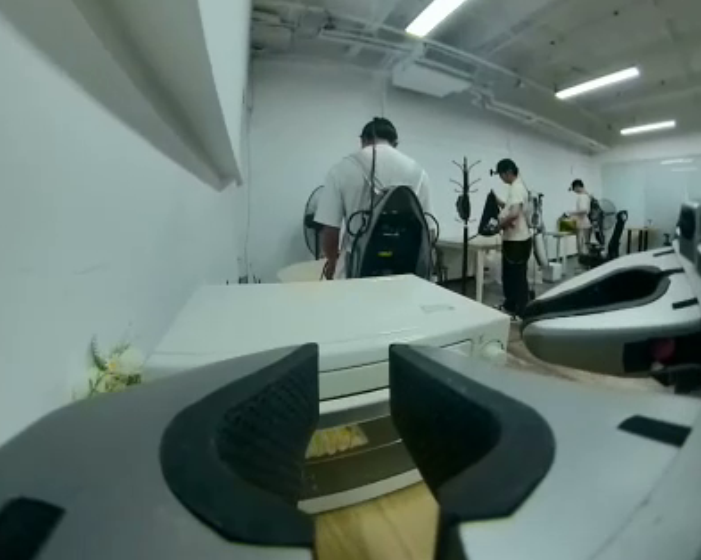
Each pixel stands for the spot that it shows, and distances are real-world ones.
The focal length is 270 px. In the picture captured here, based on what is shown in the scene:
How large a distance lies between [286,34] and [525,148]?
4.208 metres

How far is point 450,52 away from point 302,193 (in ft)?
7.888

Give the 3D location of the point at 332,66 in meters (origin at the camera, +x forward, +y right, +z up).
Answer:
(2.639, -0.229, 2.599)

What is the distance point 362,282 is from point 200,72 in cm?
60.7

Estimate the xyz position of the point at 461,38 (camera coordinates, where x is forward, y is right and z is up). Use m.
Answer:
(2.294, 1.392, 2.874)

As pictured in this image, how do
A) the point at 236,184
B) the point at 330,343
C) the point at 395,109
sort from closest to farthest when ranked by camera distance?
the point at 330,343 < the point at 236,184 < the point at 395,109

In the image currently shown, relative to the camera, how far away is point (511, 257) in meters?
2.617

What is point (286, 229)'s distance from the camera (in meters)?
2.931

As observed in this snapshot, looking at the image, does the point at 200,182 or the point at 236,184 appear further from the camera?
the point at 236,184

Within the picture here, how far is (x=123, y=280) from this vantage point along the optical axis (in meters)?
0.467

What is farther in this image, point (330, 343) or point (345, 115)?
point (345, 115)

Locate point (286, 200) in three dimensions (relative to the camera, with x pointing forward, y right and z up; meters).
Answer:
(2.868, -0.726, 0.873)

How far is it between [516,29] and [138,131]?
3.777m

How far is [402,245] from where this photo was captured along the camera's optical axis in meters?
0.963

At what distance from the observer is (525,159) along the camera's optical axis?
3.848 metres

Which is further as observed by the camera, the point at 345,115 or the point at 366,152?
the point at 345,115

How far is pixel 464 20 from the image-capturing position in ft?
6.440

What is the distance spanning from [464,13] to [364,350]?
3.467 meters

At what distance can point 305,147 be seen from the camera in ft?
9.171

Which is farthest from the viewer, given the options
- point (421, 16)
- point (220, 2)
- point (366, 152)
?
point (421, 16)

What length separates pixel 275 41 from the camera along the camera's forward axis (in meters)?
2.123

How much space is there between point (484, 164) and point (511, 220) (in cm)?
169.9

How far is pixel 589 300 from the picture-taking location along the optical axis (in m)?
0.146
